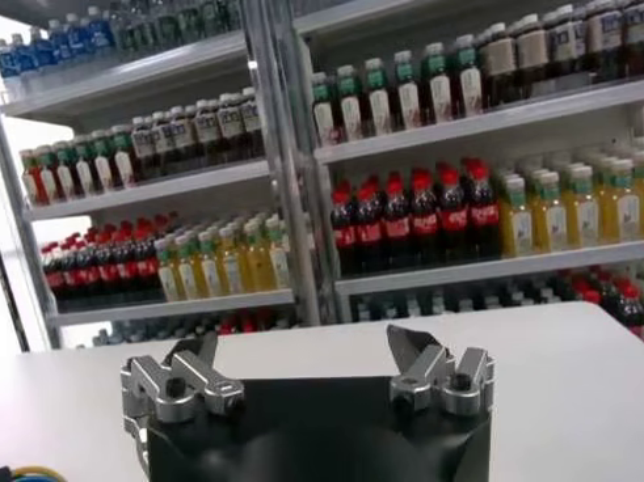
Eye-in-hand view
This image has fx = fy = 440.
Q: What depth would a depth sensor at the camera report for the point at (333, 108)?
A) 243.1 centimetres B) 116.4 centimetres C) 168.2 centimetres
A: B)
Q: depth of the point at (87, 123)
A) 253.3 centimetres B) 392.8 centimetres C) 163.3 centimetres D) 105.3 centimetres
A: C)
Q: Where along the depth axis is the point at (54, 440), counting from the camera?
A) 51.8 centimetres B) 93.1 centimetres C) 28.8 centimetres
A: A)
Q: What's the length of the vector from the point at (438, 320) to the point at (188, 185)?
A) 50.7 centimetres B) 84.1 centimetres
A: B)
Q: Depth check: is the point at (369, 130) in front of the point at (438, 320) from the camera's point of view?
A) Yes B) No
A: B)
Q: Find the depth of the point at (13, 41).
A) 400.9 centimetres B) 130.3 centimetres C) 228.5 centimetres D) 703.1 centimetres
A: B)
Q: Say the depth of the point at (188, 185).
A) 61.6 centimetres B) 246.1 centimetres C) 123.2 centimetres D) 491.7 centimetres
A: C)
